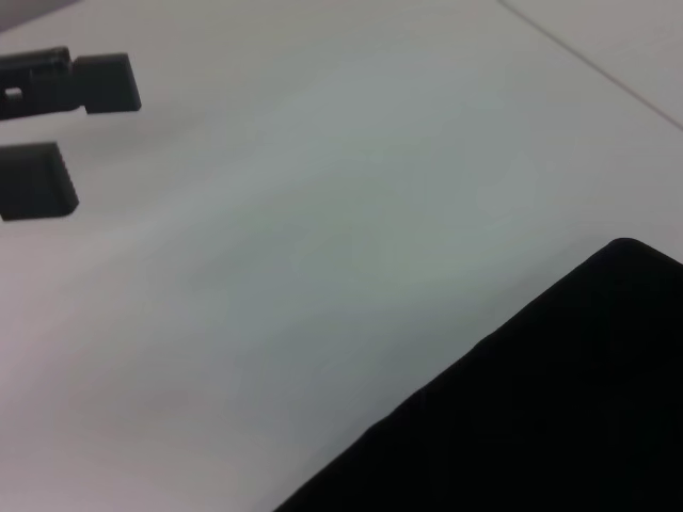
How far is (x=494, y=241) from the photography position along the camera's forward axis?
1.142 feet

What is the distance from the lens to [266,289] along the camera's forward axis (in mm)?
338

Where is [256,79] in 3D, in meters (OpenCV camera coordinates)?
(-0.063, -0.123, 0.447)

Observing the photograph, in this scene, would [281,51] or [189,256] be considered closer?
[189,256]

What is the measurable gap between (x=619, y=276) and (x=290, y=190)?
18.6 centimetres

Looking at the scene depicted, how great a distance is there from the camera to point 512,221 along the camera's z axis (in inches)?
14.00

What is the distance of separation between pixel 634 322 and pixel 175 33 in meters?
0.37

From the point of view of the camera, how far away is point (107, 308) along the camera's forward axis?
0.34m

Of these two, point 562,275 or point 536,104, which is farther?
point 536,104

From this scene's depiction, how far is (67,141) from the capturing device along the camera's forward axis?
0.42 m

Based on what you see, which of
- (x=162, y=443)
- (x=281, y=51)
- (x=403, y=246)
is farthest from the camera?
(x=281, y=51)

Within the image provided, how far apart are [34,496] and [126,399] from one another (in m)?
0.05

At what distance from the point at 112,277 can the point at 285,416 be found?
131 mm

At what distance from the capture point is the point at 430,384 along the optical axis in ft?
0.99

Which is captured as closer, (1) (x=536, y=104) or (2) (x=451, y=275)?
(2) (x=451, y=275)

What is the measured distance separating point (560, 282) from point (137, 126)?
11.16 inches

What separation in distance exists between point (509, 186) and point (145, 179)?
219mm

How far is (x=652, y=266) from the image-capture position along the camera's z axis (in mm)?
331

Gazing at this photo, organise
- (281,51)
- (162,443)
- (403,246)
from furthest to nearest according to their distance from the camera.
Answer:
(281,51) → (403,246) → (162,443)

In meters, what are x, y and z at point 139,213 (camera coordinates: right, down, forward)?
(-0.123, -0.026, 0.383)

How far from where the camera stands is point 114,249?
36.8cm

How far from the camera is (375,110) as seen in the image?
1.380 ft

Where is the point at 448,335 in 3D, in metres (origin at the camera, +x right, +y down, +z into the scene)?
(0.049, 0.038, 0.315)
